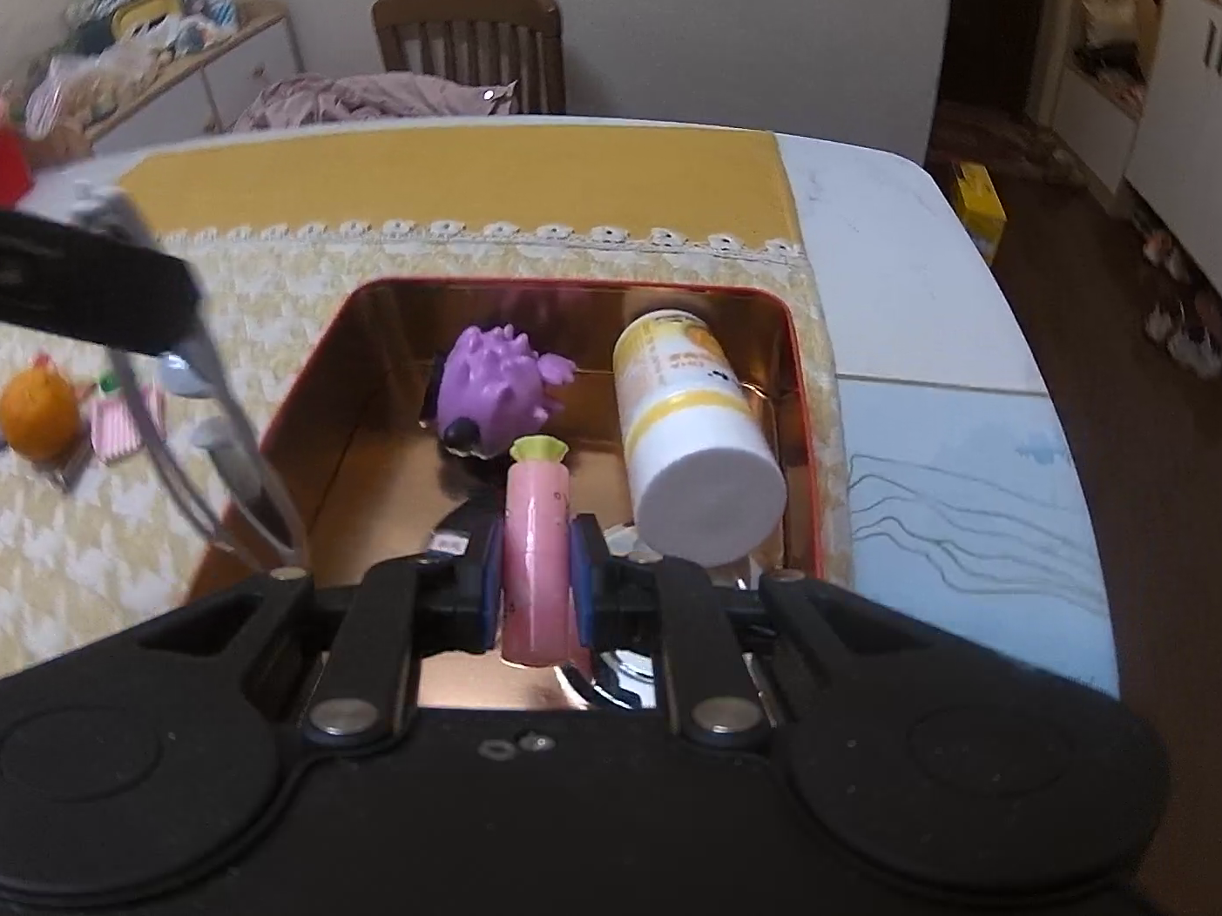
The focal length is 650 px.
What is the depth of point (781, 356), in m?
0.234
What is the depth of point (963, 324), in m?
0.309
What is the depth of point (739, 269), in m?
0.354
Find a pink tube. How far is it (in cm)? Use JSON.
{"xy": [540, 485], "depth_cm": 14.7}
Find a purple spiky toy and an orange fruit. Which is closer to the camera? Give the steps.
Purple spiky toy: pixel (491, 383), depth ≈ 23.9 cm
Orange fruit: pixel (37, 407), depth ≈ 27.5 cm
Comparison: 23.9 < 27.5
Closer to the camera: purple spiky toy
